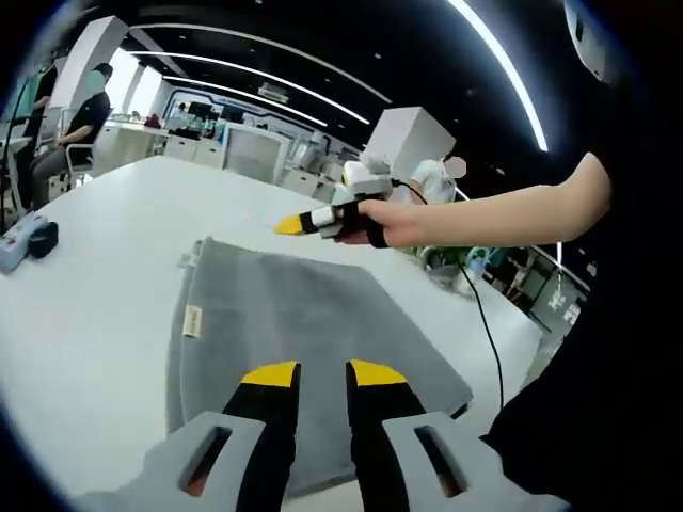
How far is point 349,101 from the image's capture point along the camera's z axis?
4.12 meters

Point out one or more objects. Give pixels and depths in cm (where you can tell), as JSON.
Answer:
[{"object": "grey towel", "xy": [288, 320], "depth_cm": 25.8}, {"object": "black cable", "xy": [482, 320]}, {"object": "white table", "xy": [96, 320]}, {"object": "small label", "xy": [192, 320], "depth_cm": 18.9}]

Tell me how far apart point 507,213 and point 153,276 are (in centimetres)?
43.7

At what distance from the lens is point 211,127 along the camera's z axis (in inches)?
165.48

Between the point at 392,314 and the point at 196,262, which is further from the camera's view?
the point at 392,314

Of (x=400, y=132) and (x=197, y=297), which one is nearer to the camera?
(x=197, y=297)

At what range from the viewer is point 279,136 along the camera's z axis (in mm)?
1020

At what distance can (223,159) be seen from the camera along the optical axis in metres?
1.19

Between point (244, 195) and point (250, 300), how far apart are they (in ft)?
1.74

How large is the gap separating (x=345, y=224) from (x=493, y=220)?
0.686 ft

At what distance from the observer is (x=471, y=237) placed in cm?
24.7

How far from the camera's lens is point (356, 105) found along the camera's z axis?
13.542 ft

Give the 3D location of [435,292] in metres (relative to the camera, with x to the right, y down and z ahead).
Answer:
(0.316, 0.102, 0.632)

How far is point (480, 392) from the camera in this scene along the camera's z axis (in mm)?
265

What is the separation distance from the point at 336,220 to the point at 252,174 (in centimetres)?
108.8

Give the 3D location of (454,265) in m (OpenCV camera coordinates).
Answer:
(0.449, 0.021, 0.745)

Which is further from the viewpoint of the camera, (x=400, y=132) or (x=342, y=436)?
(x=400, y=132)

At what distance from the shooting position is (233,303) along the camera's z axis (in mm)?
240
